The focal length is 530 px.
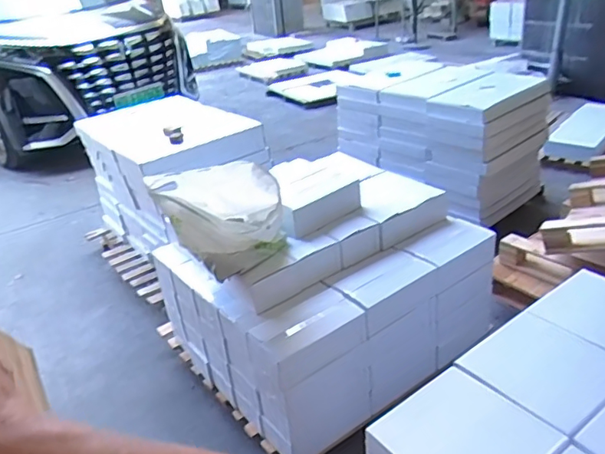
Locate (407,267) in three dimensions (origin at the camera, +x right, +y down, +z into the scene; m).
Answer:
(0.364, 0.139, 1.837)

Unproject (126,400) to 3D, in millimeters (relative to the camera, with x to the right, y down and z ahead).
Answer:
(-711, 703, 2149)

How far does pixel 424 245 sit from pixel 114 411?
139.4 centimetres

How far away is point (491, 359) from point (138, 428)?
1316mm

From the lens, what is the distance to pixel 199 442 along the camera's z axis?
72.06 inches

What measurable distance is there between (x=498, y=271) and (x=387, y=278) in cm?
96.2

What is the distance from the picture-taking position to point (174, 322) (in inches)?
87.19

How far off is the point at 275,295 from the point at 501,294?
3.773ft

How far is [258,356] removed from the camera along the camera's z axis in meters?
1.564

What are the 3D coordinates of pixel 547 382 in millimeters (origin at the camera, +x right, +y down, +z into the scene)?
(814, 515, 1760)

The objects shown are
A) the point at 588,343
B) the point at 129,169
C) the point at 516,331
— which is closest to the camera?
the point at 588,343

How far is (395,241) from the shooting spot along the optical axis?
6.578 feet

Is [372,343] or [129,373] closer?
[372,343]

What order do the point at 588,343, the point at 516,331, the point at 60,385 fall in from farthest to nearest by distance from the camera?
1. the point at 60,385
2. the point at 516,331
3. the point at 588,343

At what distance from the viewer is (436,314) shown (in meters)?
1.947

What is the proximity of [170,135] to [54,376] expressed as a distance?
1.277 m

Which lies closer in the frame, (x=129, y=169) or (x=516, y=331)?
(x=516, y=331)

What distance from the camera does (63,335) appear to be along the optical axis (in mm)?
2598

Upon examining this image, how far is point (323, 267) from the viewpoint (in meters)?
1.762

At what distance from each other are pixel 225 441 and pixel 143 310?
1.084 meters

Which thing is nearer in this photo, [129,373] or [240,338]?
[240,338]

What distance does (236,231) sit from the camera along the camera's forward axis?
1.533m

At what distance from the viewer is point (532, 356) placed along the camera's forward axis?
174.9 centimetres
